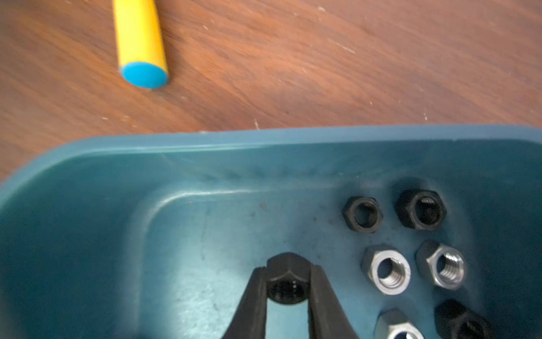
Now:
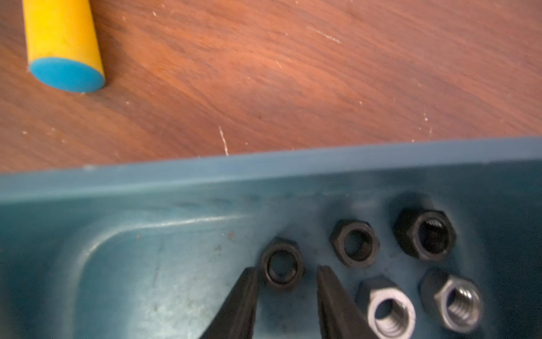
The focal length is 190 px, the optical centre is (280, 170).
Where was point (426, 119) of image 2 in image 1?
[426, 118]
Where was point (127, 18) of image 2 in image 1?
[184, 30]
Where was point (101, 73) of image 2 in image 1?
[166, 73]
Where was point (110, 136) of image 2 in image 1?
[169, 123]
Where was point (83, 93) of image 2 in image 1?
[150, 89]
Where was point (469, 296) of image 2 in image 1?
[456, 260]
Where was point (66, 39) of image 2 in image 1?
[146, 48]
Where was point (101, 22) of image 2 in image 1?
[163, 33]
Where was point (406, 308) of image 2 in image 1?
[403, 266]
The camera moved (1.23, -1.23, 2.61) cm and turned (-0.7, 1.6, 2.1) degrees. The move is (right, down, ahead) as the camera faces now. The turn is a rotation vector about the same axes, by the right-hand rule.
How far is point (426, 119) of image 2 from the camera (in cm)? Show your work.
Same point in image 1: (426, 118)
Lens distortion: small
Without the rotation = (426, 118) rotated by (0.7, -1.6, -2.1) degrees = (416, 111)
Shift in x = 416 - 426 = -10 px
Pixels from centre = 416 - 280 = 136 px
Depth = (focal length * move right - pixels from centre * move ahead) / shift = (190 * 1.23 - 136 * 2.61) / (-10) = (233.7 - 354.96) / (-10) = -121.26 / (-10) = 12.1 cm
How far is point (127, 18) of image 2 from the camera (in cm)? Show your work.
Same point in image 1: (184, 30)
Lens distortion: small, but non-square pixels can throw off triangulation
Depth by eye ≈ 12.0 cm
